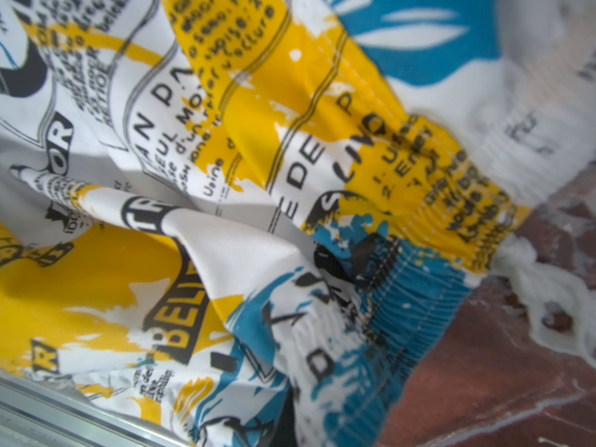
pixel [88, 206] or pixel [518, 247] farther away:
Pixel [88, 206]
pixel [297, 19] vs pixel [445, 408] closest:
Pixel [297, 19]
pixel [493, 286] observed depth:
9 centimetres
point-to-point distance pixel [509, 248]–pixel [445, 408]:
7 centimetres
